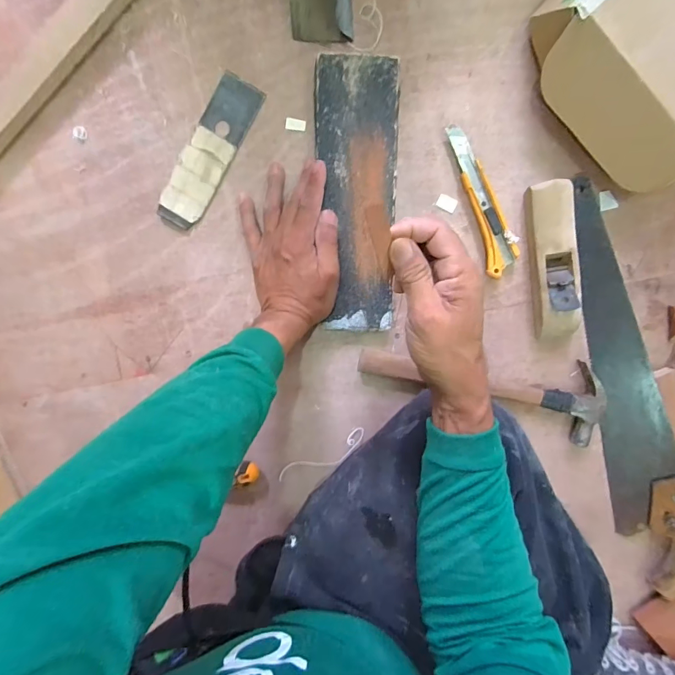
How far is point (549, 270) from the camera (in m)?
0.456
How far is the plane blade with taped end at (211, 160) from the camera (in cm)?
45.6
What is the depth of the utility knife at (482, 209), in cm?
46.8
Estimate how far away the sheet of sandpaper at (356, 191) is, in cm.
45.9
